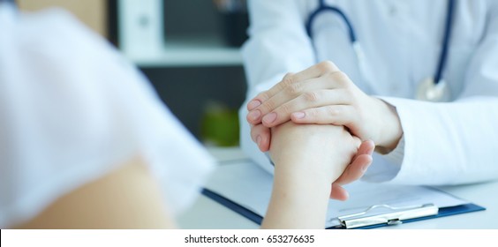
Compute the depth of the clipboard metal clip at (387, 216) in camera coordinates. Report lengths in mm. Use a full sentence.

From the lens, the clipboard metal clip at (387, 216) is about 1008 mm away.

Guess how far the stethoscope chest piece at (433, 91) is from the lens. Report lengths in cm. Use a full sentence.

In camera coordinates, the stethoscope chest piece at (433, 91) has a depth of 134.1 cm.

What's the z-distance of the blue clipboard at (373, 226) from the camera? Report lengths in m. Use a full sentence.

The depth of the blue clipboard at (373, 226) is 0.998 m.

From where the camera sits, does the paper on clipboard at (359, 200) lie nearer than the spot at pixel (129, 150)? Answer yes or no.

No.

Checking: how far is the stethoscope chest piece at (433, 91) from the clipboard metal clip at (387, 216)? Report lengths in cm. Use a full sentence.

The straight-line distance between the stethoscope chest piece at (433, 91) and the clipboard metal clip at (387, 216) is 38.1 cm.

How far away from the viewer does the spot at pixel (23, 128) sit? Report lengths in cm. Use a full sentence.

The z-distance from the camera to the spot at pixel (23, 128) is 64.8 cm.

